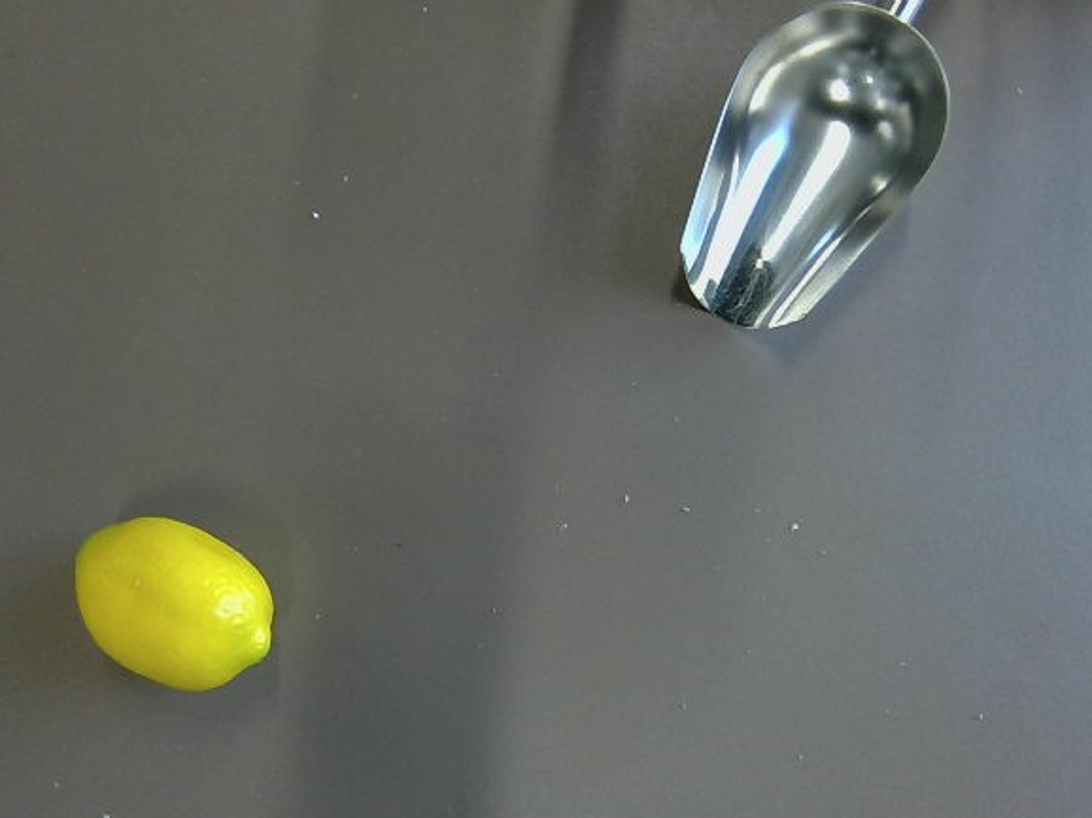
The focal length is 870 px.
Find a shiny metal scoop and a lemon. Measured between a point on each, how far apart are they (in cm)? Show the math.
Shiny metal scoop: pixel (830, 133), depth ~ 39.4 cm
Lemon: pixel (174, 603), depth ~ 35.4 cm
Difference across the image ~ 34.5 cm
Depth difference = 39.4 - 35.4 = 4.0 cm
Straight-line distance = sqrt(difference across the image**2 + depth difference**2) = sqrt(34.5**2 + 4.0**2) = 34.7 cm
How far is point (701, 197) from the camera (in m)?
0.39
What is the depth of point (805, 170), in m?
0.39
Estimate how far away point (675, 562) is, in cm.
40.2
